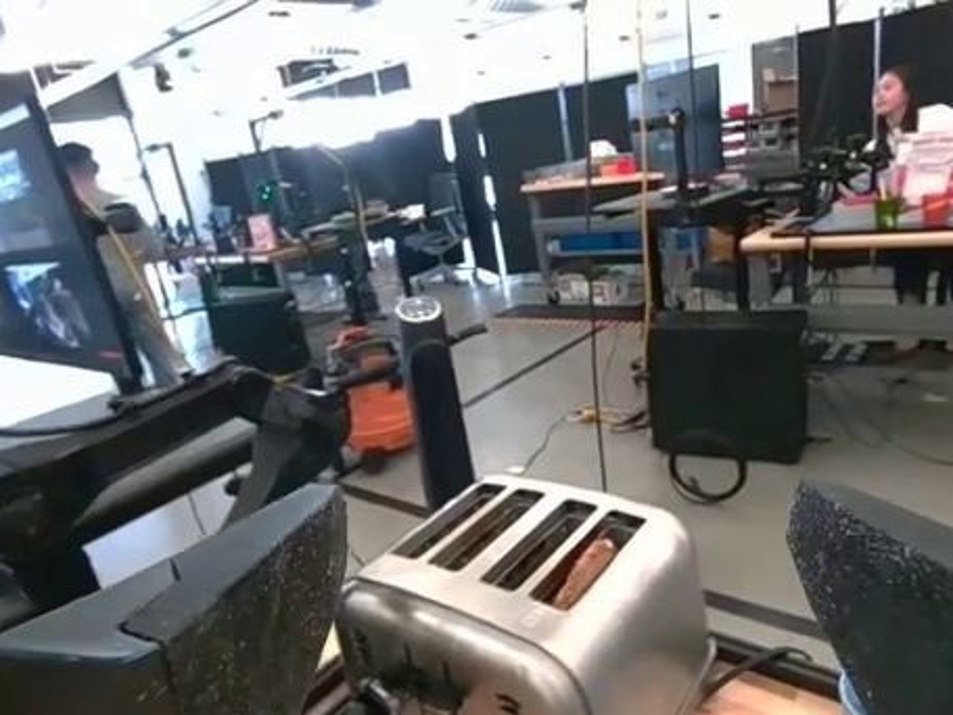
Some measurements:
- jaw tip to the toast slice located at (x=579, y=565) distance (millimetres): 439
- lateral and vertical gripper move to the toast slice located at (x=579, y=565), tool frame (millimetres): 40 right, then 264 down
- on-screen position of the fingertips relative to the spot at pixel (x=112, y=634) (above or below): above
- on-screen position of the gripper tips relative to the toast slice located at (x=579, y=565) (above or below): above
